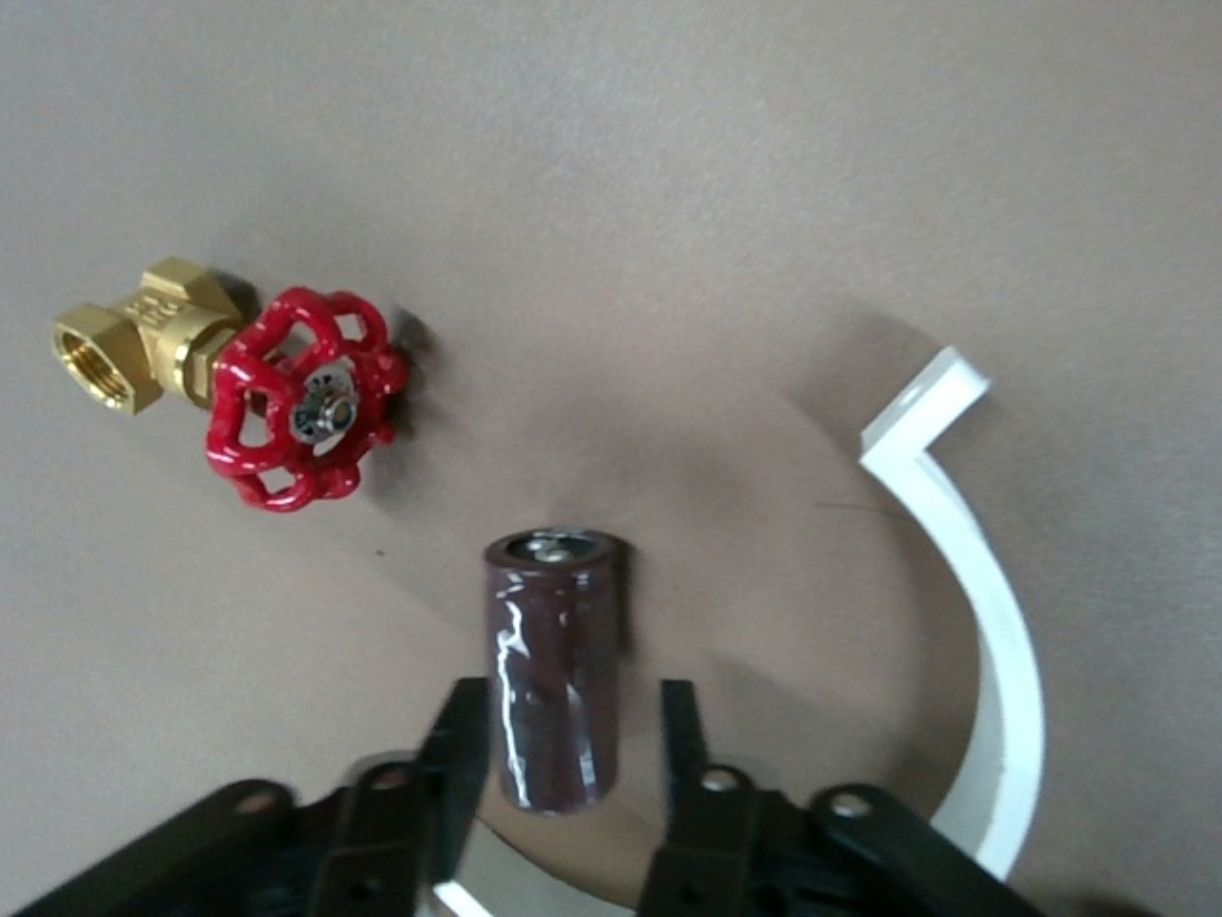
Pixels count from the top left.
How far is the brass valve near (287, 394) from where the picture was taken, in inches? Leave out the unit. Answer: 5.8
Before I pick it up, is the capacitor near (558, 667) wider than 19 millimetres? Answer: yes
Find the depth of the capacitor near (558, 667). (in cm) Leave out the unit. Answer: 16.1
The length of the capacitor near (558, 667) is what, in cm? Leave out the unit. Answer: 6.5
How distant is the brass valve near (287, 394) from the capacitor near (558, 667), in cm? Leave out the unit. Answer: 8.0
